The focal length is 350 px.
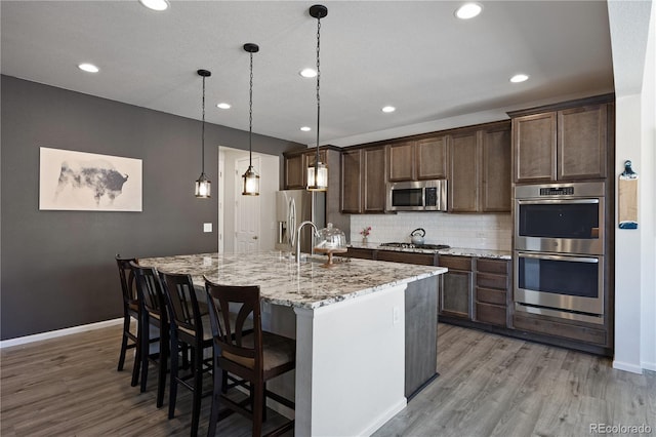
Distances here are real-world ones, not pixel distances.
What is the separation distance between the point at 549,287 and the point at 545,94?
6.95 ft

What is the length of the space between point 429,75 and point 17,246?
14.7 feet

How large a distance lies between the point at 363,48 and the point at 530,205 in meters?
2.36

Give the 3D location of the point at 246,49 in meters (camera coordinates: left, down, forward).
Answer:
(0.67, -1.39, 2.88)

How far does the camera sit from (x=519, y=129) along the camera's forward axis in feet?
12.2

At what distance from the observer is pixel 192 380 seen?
2854 mm

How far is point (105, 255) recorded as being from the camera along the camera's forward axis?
4.18 m

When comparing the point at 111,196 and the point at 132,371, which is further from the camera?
the point at 111,196

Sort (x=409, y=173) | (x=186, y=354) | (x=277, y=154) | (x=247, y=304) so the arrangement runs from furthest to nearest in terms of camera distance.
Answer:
(x=277, y=154)
(x=409, y=173)
(x=186, y=354)
(x=247, y=304)

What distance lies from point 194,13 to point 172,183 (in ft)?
9.29

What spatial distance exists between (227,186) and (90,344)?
3885 mm

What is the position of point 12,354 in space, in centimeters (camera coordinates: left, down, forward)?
(298, 128, 332)

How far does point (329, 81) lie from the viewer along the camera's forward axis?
3584 mm

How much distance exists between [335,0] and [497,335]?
3700mm

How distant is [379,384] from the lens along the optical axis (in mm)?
2191

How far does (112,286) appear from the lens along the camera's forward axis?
4219 mm

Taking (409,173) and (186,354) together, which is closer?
(186,354)

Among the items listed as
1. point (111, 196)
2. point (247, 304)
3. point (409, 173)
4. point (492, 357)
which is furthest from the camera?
point (409, 173)

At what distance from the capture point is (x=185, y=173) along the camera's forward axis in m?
4.92

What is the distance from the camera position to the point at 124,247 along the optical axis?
4.32m

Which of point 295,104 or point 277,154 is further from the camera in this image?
point 277,154

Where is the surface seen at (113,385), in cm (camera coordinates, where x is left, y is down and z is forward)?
(167, 129, 272)

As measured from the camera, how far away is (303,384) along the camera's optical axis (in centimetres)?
175
